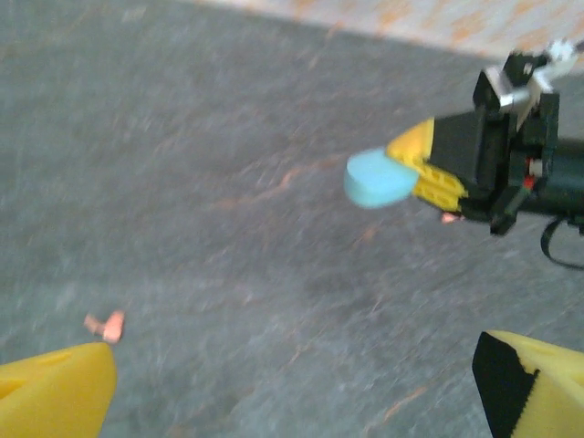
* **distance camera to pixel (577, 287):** 47.1 cm
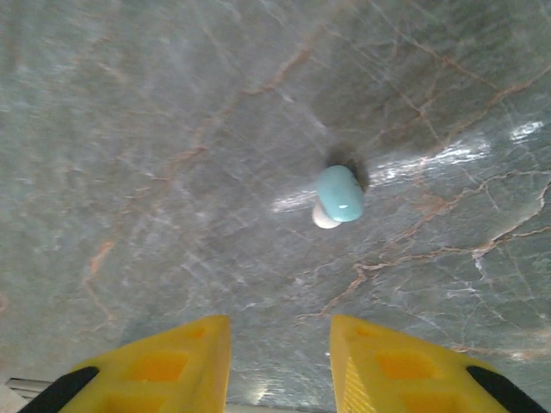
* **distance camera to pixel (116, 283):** 24.2 cm
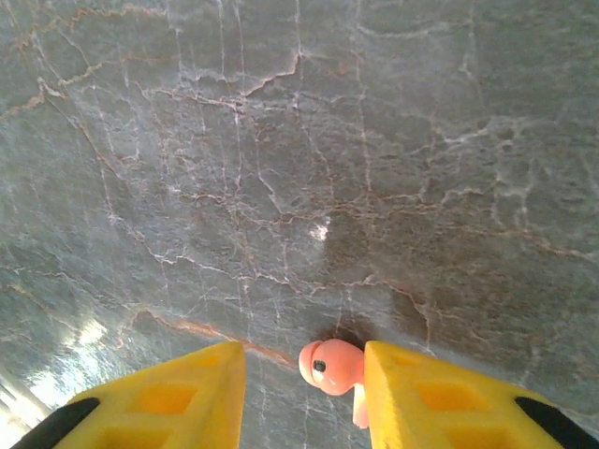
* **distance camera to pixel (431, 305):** 9.4 cm
